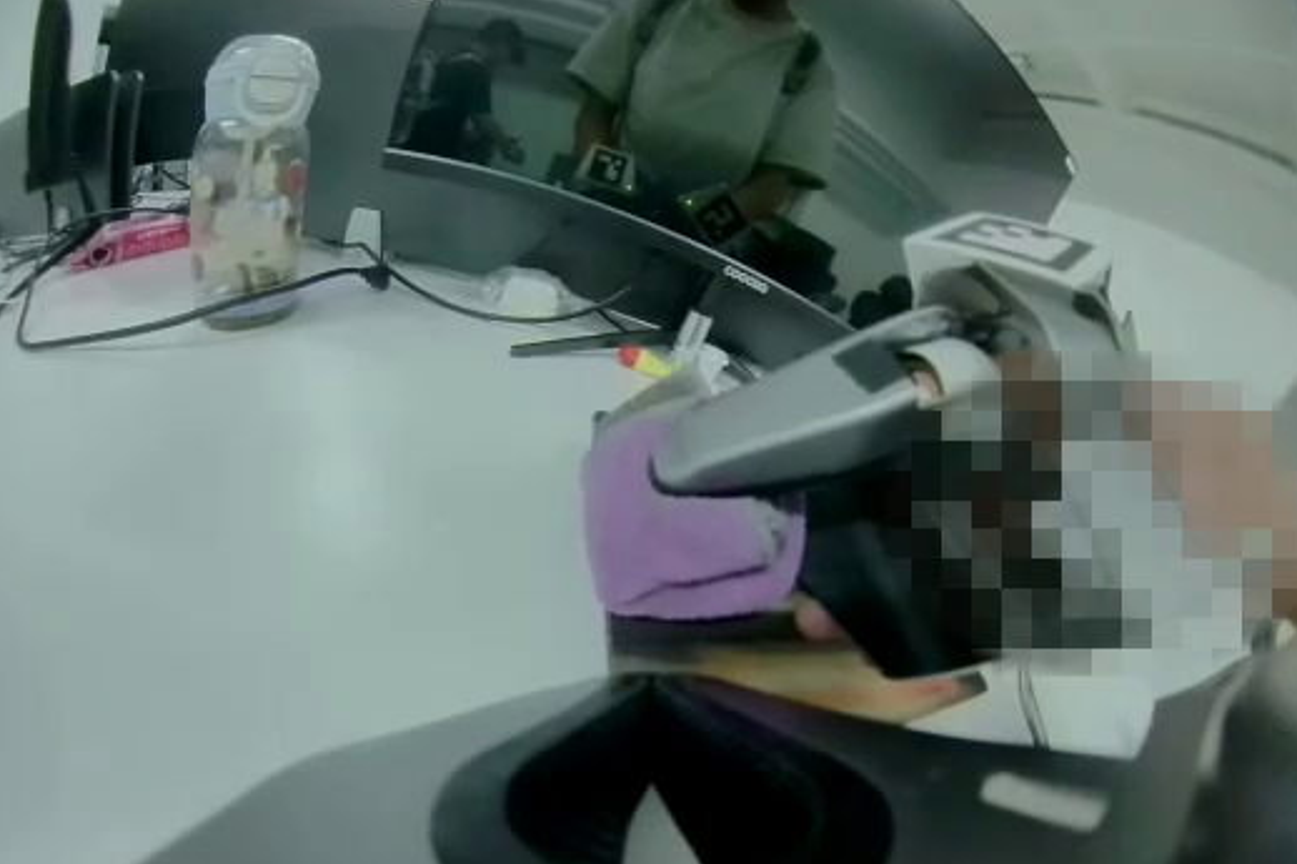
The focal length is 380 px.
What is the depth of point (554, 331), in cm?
33.2
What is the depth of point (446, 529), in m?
0.135
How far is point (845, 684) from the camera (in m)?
0.142
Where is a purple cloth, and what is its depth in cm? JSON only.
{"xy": [667, 554], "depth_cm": 10.7}
